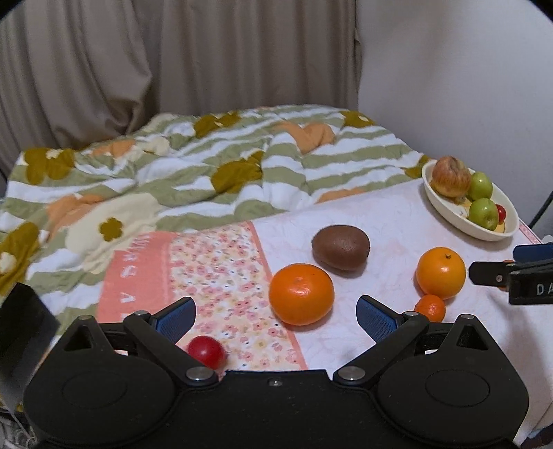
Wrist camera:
(1) Which is farther from the spot the photo was taken from, the brown kiwi at <341, 247> or the cherry tomato at <206, 351>?
Solution: brown kiwi
(2) Which is farther from the spot the photo was taken from, the small tangerine at <429, 307> or the rumpled green-and-white striped quilt at <194, 166>?
Solution: rumpled green-and-white striped quilt
(3) Please work out how wide the brown kiwi at <341, 247> is. (in cm) Just the number.
Solution: 6.1
(4) Tell me how far into the scene the large mandarin at <301, 294> sits, measured from the camera. (in cm) Just the number.
Solution: 21.1
